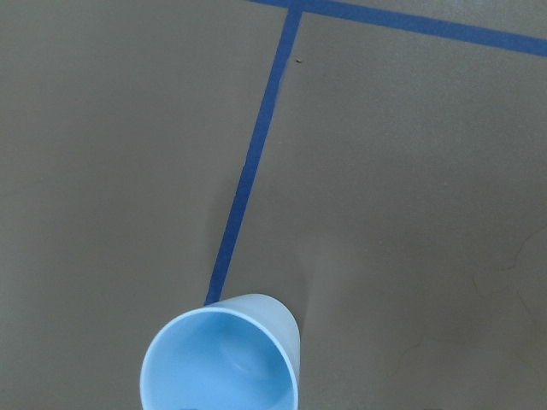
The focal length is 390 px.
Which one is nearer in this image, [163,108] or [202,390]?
[202,390]

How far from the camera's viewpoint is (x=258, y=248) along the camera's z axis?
0.868 feet

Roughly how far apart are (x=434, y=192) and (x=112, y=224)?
0.726ft

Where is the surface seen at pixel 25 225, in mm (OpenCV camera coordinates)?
(-190, 16, 300)

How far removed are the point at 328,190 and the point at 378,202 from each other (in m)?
0.032

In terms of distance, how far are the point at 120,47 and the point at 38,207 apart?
0.135 meters

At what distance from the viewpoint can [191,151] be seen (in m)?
0.274

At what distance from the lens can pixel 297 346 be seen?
221mm

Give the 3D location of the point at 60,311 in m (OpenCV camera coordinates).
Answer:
(-0.159, 0.080, 0.293)

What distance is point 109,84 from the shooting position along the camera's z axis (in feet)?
0.944

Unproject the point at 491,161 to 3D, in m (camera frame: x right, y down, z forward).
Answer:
(0.132, -0.026, 0.238)

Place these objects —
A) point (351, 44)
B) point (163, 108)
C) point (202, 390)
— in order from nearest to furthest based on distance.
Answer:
1. point (202, 390)
2. point (351, 44)
3. point (163, 108)

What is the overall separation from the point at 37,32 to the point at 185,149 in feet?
0.506

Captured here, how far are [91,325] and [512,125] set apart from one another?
1.024 feet

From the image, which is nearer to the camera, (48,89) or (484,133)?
(484,133)

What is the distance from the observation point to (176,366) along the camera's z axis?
0.212 metres

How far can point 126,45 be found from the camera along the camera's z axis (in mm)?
286

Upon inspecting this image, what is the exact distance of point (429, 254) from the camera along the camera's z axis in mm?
244

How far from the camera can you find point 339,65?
0.839 feet

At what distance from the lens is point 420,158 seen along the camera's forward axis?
9.66 inches

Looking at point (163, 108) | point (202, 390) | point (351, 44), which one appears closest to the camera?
point (202, 390)

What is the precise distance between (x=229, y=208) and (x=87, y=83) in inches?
5.66

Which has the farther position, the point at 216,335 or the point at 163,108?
the point at 163,108
